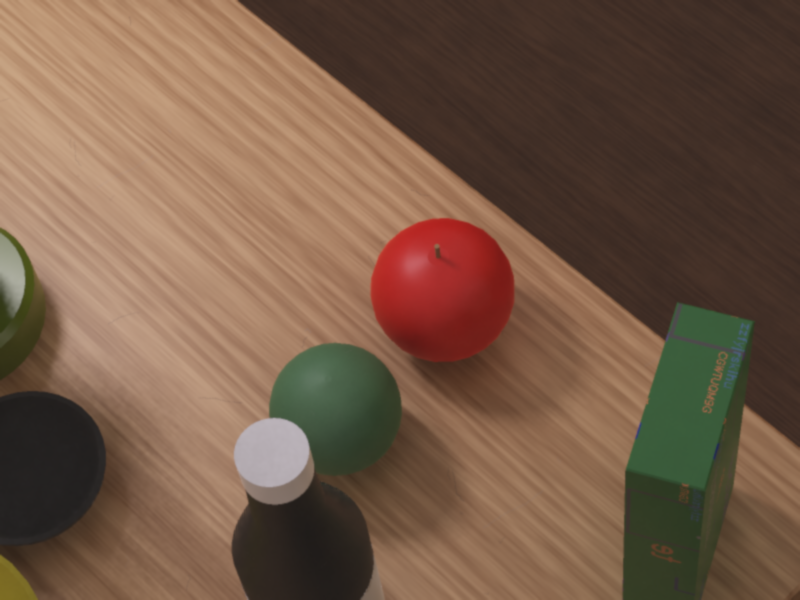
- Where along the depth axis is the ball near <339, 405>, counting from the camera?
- 104.9 centimetres
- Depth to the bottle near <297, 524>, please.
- 88.1 centimetres
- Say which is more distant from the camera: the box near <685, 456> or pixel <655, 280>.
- pixel <655, 280>
